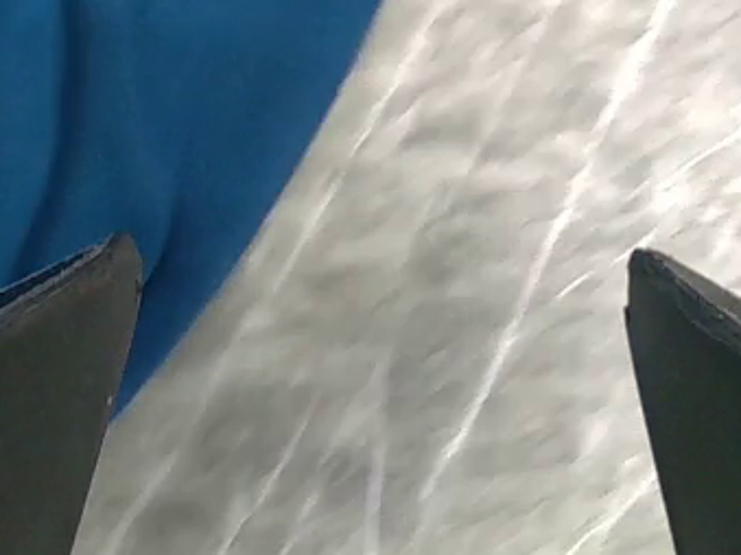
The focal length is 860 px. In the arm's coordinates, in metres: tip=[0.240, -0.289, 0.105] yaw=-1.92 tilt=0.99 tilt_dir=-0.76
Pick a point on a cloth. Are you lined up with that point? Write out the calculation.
Cloth: at (106, 42)
Where the gripper would land if it went straight down: (218, 225)
Gap right in the image ≈ -0.028 m
Gap up in the image ≈ 0.046 m
Image right, in the arm's axes = (cos(yaw), sin(yaw)) = (cos(-1.92), sin(-1.92)) = (-0.342, -0.940)
Image up, in the arm's axes = (-sin(yaw), cos(yaw)) = (0.940, -0.342)
Move = gap right × image right + gap up × image up = -0.028 × (-0.342, -0.940) + 0.046 × (0.940, -0.342) = (0.053, 0.011) m
Target = tip + move = (0.240, -0.289) + (0.053, 0.011) = (0.293, -0.278) m
Distance to move = √(0.053² + 0.011²) = 0.054 m
Lined up (within 0.02 m)? 0.054 ≥ 0.02, so no
